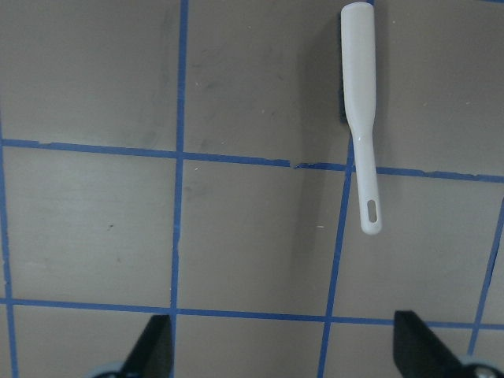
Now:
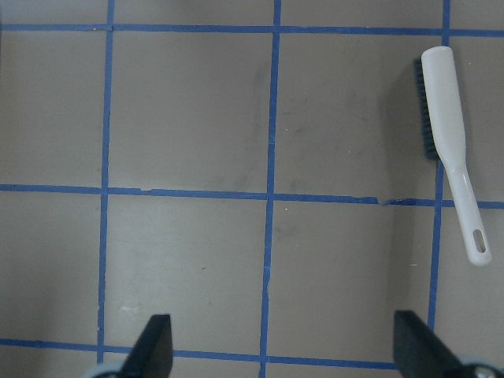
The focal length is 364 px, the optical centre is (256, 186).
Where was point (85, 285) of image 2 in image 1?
out of view
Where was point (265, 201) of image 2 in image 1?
[175, 160]
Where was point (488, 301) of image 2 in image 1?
[387, 261]
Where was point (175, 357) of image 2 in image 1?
[86, 310]
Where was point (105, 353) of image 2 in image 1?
[14, 306]
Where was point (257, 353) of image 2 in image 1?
[168, 306]
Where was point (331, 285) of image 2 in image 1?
[241, 244]
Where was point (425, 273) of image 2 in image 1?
[331, 235]
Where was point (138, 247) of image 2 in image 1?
[41, 203]
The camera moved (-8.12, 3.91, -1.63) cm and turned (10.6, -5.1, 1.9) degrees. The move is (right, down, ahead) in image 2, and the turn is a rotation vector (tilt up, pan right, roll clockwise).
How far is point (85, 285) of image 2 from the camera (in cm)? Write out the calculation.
Same point in image 1: out of view, so can't triangulate
Estimated depth ≈ 54.7 cm
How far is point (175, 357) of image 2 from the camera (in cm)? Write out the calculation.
Same point in image 1: (86, 310)
Lens distortion: small
Without the rotation = (86, 310) rotated by (-10.6, 5.1, -1.9) degrees = (117, 390)
Parallax in x = 117 − 175 = -58 px
Pixels from centre = 117 − 256 = -139 px
Depth = (focal length × move right − pixels from centre × move ahead) / parallax = (364 × (-8.12) − (-139) × (-1.63)) / (-58) = (-2955.68 − 226.57) / (-58) = -3182.25 / (-58) = 54.9 cm
